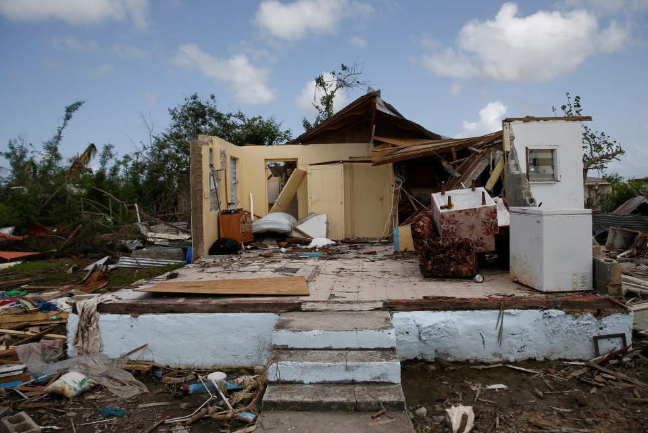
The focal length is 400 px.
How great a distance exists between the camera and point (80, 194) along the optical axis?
14.0 metres

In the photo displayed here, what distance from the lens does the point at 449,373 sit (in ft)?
12.6

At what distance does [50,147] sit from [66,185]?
5.51 meters

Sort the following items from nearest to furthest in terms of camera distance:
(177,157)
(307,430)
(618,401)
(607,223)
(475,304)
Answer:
(307,430)
(618,401)
(475,304)
(607,223)
(177,157)

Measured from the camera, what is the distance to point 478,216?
205 inches

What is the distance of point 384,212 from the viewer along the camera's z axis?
11.5m

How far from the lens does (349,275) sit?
19.3 feet

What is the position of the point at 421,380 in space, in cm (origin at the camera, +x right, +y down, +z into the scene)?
(92, 155, 374)

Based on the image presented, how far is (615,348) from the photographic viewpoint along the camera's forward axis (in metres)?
3.99

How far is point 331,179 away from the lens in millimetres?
11195

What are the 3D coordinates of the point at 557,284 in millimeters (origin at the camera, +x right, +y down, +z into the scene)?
(2503, 727, 4230)

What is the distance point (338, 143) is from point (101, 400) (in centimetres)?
920

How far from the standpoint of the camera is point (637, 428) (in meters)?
2.86

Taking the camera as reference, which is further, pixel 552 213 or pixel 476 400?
pixel 552 213

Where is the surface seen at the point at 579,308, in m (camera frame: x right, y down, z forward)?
(2.57, 0.92, 3.98)

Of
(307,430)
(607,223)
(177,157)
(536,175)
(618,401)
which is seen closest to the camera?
(307,430)

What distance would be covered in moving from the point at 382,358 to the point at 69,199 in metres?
12.5

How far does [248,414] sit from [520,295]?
299 cm

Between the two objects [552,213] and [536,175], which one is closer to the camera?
[552,213]

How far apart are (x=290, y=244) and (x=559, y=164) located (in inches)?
268

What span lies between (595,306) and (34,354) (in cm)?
590

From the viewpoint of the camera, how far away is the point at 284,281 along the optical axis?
5.05 m

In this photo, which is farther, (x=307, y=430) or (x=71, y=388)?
(x=71, y=388)
